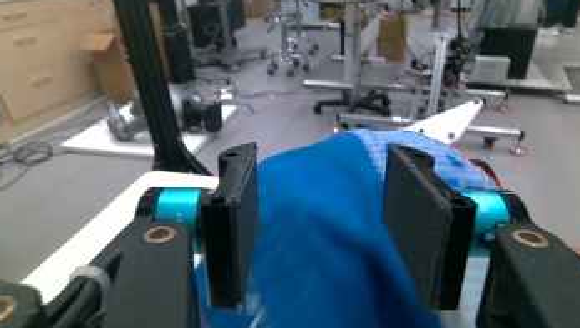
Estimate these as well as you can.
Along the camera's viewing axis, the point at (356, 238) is 0.141 metres out.
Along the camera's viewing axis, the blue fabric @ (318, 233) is 0.142 metres out.
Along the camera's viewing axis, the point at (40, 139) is 2.307 metres out.
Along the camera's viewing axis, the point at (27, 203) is 1.697 metres out.
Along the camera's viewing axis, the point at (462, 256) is 0.076 metres out.
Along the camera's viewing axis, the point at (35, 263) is 1.340 metres out.
